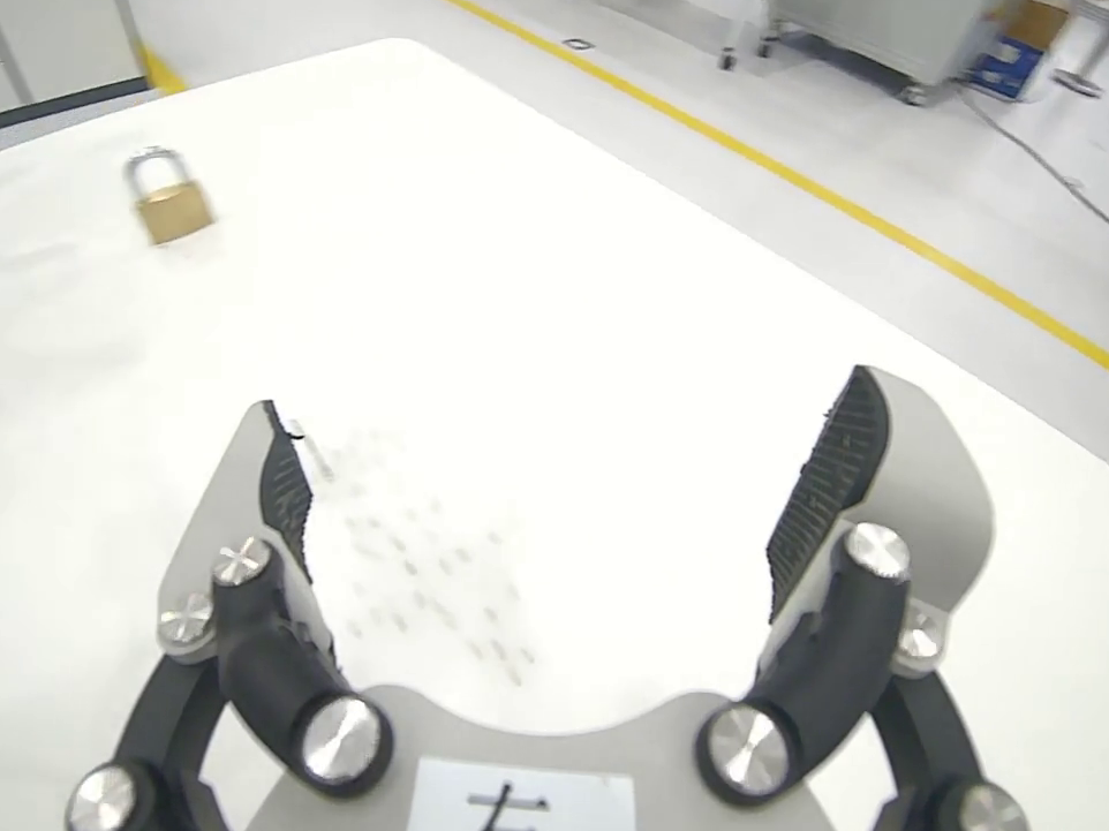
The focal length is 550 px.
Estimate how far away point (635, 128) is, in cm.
204.4
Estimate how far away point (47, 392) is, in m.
0.298
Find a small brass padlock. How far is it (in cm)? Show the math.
Location: (175, 209)
Endpoints: (136, 208), (192, 179)
Span in pixels = √((192 - 136)² + (208 - 179)²) = 63 px
Physical span ≈ 4.2 cm
Distance = focal length × physical span / span in pixels = 550 × 4.2 / 63 = 36.7 cm
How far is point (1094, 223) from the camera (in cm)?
199.6
